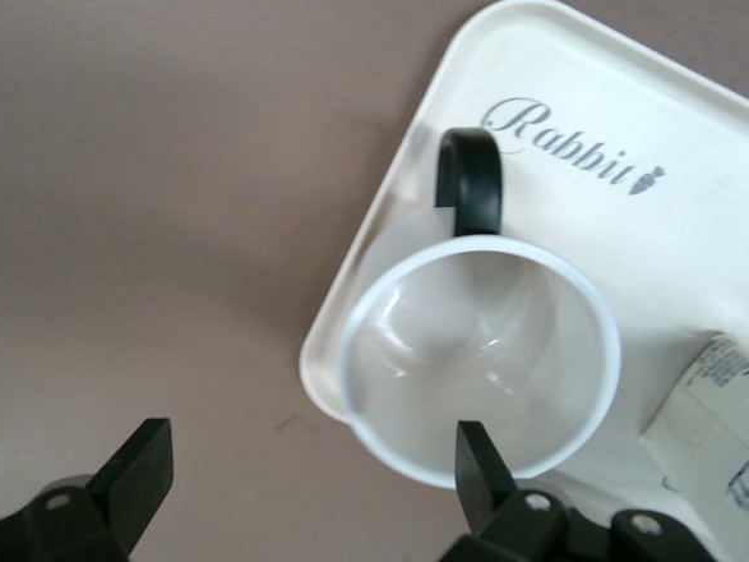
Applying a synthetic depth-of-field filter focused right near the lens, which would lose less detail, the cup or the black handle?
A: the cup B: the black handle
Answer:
B
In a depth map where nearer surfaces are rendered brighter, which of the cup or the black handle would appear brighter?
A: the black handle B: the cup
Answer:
A
